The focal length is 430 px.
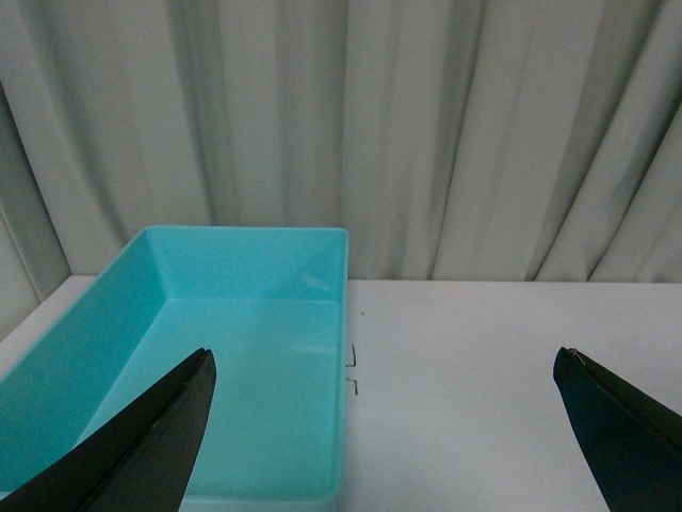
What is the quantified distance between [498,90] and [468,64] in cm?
4.2

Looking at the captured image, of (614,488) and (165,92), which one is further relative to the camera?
(165,92)

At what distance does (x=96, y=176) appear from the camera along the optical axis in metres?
0.517

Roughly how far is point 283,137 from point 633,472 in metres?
0.459

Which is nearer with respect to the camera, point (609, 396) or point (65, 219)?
point (609, 396)

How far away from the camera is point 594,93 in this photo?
45.8 centimetres

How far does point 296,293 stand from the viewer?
537mm

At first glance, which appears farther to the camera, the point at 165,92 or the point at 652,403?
the point at 165,92

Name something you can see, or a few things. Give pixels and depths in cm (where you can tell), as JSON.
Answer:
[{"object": "grey curtain", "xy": [425, 127], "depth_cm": 47.5}, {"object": "teal plastic bin", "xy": [341, 321]}]

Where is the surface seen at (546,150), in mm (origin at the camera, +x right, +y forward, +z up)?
(231, 475, 125)

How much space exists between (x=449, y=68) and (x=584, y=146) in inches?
7.47

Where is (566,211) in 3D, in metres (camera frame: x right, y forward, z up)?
(0.288, 0.540, 0.064)

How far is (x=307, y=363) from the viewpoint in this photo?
0.452 metres

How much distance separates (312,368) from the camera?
17.51 inches

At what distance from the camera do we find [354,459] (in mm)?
363

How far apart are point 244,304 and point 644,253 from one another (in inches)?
20.96

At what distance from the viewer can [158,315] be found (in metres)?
0.516

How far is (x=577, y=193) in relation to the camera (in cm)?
52.7
